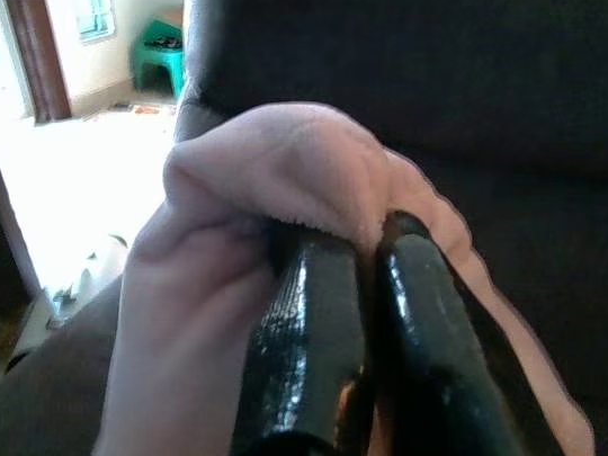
**Question:** Which one is closer up, pixel <140, 329> or pixel <512, 17>?
(A) pixel <512, 17>
(B) pixel <140, 329>
**Answer:** B

**Question:** I'd like to know the distance between pixel <140, 329> and pixel <302, 306>.
(A) 43.6cm
(B) 21.5cm
(C) 10.6cm
(D) 5.3cm
**Answer:** D

**Question:** How far apart, point to point, are pixel <512, 17> and pixel <430, 285>?
(A) 35.9cm
(B) 52.1cm
(C) 24.7cm
(D) 75.5cm
**Answer:** A

